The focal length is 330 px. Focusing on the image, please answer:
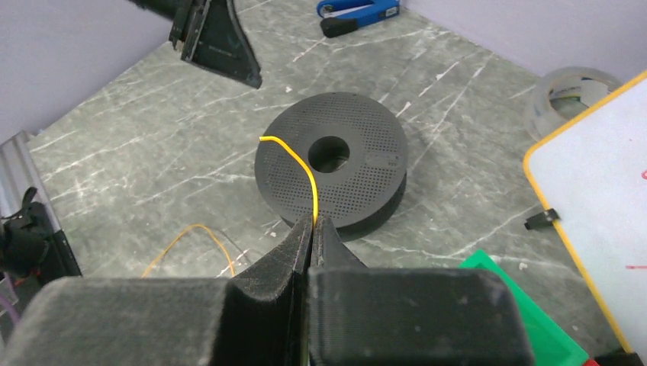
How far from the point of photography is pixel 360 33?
0.604 metres

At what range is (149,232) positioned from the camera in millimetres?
505

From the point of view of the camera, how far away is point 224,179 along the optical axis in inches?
20.50

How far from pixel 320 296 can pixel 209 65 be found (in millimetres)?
366

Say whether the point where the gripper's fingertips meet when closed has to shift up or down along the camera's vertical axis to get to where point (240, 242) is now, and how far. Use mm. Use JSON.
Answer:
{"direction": "down", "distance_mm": 68}

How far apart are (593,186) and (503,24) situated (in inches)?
11.12

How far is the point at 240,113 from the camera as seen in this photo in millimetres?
575

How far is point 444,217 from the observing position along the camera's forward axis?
0.431 meters

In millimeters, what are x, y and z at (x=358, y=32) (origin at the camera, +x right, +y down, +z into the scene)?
(54, -275, 608)

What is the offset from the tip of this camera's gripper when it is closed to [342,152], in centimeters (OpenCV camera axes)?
(2.4, -5.8, 30.0)

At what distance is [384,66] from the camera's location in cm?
56.0

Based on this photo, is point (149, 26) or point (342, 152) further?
point (149, 26)

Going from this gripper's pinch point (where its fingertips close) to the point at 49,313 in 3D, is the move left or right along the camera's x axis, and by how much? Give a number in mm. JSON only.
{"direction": "left", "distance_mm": 21}

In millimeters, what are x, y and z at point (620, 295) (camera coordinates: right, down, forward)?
(289, 113, 325)

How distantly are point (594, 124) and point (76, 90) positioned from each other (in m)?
0.870

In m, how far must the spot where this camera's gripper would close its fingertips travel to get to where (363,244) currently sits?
0.298

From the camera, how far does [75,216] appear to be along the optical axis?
0.545m

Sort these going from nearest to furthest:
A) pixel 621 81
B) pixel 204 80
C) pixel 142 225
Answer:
pixel 621 81
pixel 142 225
pixel 204 80

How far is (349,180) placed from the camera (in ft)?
1.328

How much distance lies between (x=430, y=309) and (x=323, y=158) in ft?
1.400

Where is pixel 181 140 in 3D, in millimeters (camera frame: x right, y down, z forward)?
(-258, -71, 573)

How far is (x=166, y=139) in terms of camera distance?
58.1 centimetres

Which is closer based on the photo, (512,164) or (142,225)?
(512,164)

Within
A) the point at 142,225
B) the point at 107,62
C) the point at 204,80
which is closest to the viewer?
the point at 142,225

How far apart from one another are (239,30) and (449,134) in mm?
315

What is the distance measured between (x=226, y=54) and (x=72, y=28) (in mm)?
470

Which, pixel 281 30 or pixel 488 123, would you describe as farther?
pixel 281 30
